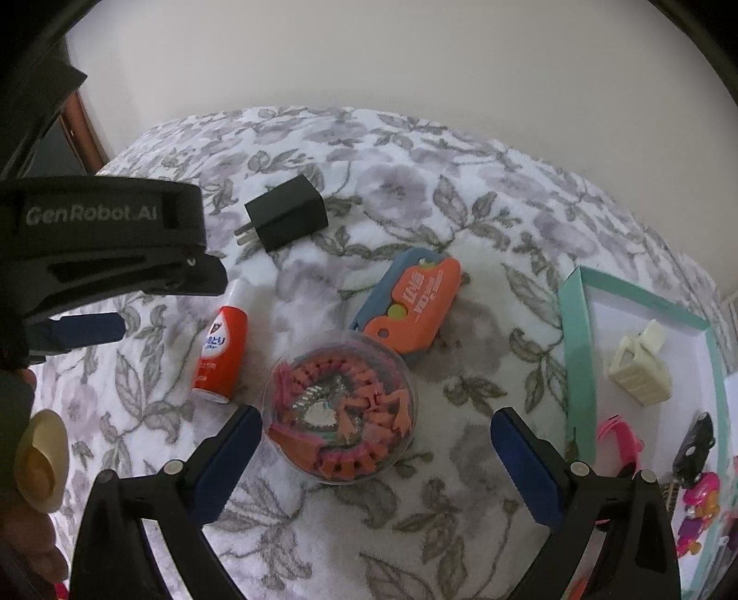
If a robot told to pick up whichever of the orange-and-blue toy or the bottle at [219, 365] is on the right grabbed the wrong one, which did it grab? the bottle
If a hook dragged the bottle at [219, 365] horizontally until it reached the nearer side edge of the picture, would it move left or right? left
